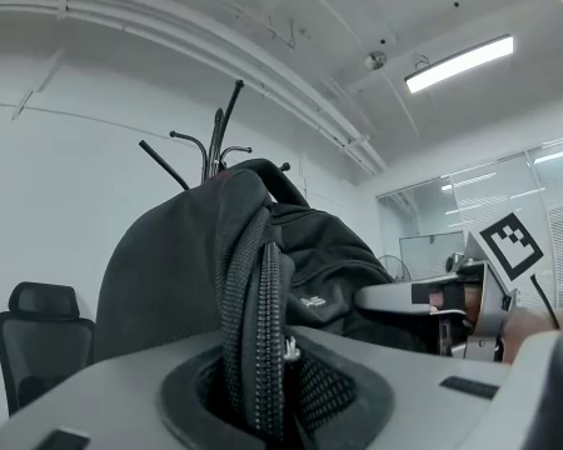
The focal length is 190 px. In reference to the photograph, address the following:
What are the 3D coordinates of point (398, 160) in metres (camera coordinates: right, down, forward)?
(1.784, -0.982, 2.602)

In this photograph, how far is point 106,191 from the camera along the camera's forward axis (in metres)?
0.812

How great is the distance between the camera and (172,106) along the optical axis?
1201mm

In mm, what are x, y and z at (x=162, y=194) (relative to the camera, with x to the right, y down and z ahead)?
(-741, -199, 1040)

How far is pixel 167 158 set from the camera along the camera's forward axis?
1109mm

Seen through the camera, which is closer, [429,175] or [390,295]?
[390,295]

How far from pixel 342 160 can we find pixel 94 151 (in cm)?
310.0

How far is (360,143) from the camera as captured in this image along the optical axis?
6.908 ft

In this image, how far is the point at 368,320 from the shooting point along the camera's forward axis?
161 mm

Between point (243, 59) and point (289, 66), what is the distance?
3.106 feet

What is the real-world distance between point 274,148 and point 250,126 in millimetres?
326

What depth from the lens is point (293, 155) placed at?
2.100m

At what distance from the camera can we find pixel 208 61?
43.36 inches

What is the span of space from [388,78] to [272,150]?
1.415 m

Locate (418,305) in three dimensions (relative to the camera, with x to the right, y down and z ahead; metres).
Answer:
(0.124, 0.070, 0.143)

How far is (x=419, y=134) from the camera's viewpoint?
92.86 inches

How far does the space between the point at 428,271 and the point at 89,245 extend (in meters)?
3.618

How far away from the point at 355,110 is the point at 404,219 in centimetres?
177.9

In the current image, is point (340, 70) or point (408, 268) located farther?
point (408, 268)

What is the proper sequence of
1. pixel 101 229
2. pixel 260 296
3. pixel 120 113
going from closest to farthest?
1. pixel 260 296
2. pixel 101 229
3. pixel 120 113

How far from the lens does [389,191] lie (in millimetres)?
2664

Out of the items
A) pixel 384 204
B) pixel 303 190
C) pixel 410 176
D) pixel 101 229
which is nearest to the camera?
pixel 101 229
